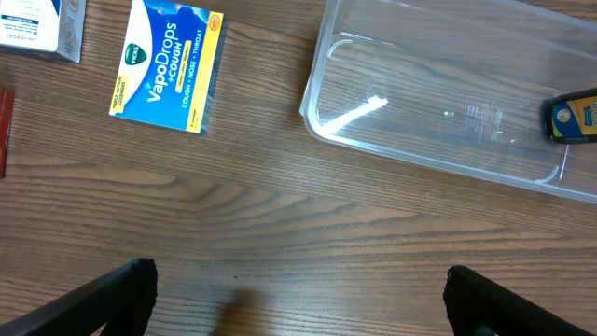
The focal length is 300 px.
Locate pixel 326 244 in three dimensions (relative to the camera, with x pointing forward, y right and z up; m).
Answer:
(0.317, 0.028, -0.079)

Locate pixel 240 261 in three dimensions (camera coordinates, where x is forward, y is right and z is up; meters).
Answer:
(0.308, -0.060, -0.095)

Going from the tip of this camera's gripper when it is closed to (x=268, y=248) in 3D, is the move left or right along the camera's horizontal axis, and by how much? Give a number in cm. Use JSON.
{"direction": "left", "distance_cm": 3.1}

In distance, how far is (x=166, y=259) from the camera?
0.987 feet

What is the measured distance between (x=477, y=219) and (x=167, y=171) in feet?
1.092

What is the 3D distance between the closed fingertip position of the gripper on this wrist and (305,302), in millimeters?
245

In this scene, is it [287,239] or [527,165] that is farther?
[527,165]

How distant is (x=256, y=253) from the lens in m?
0.310

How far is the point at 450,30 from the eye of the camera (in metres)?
0.323

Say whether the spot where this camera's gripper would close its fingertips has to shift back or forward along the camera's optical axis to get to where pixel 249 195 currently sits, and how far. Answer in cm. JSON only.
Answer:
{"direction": "forward", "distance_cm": 21.2}

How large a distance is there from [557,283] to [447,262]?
0.450 feet

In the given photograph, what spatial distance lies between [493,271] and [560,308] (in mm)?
94

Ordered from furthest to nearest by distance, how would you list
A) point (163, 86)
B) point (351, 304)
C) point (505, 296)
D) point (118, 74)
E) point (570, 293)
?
point (570, 293)
point (351, 304)
point (118, 74)
point (163, 86)
point (505, 296)

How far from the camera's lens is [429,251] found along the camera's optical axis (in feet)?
1.077

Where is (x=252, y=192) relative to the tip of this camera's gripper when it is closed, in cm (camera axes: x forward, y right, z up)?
(21.2, -4.7, 0.9)

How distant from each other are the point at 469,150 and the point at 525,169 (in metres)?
0.071

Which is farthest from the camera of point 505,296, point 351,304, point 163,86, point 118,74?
point 351,304

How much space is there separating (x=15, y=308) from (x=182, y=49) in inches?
11.53

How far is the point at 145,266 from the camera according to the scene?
9.0cm

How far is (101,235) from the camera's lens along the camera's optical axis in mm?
294

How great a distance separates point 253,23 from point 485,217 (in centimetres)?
32.3

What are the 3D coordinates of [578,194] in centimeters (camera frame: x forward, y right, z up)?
(34.3, 32.0, -3.0)

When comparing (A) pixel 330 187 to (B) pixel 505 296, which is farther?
(A) pixel 330 187

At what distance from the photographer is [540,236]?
340 mm

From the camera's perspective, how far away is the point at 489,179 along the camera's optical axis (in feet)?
1.091

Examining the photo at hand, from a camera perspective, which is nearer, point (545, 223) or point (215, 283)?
point (215, 283)

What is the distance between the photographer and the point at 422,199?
326 mm
